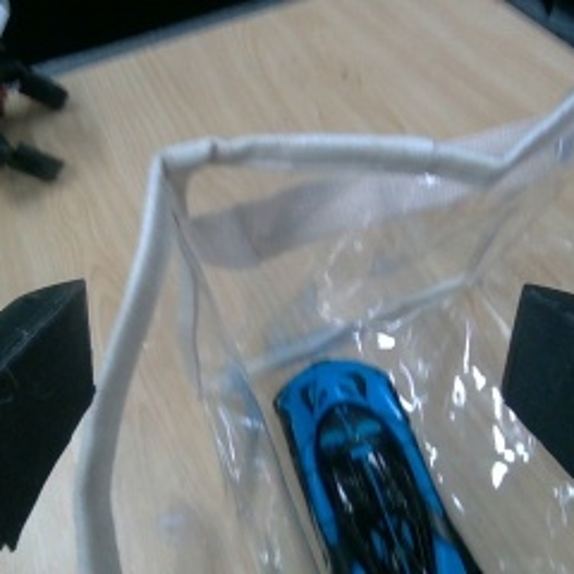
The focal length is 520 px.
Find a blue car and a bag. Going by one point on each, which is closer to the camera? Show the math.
Blue car: at (386, 529), depth: about 24.9 cm
Bag: at (336, 245), depth: about 37.8 cm
Compare the depths: 24.9 < 37.8
Closer: blue car
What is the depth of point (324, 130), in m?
0.45
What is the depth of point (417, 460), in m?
0.27
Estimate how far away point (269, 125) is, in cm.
45.5
